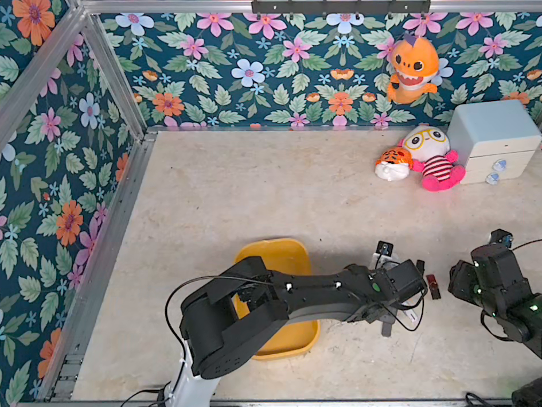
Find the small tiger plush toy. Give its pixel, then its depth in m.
(394, 162), 1.076 m
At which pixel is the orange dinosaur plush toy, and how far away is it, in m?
(415, 61), 0.982 m
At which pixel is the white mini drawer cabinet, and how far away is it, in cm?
(492, 142), 100.8 cm
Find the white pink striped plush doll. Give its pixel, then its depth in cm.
(427, 147), 109.4 cm
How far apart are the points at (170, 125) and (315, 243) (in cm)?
59.9
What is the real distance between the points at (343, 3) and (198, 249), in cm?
65.7
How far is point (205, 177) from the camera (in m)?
1.126
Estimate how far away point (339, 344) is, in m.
0.850
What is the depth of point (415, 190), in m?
1.093
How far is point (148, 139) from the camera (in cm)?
124.4
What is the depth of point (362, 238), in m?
1.018
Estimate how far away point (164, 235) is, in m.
1.020
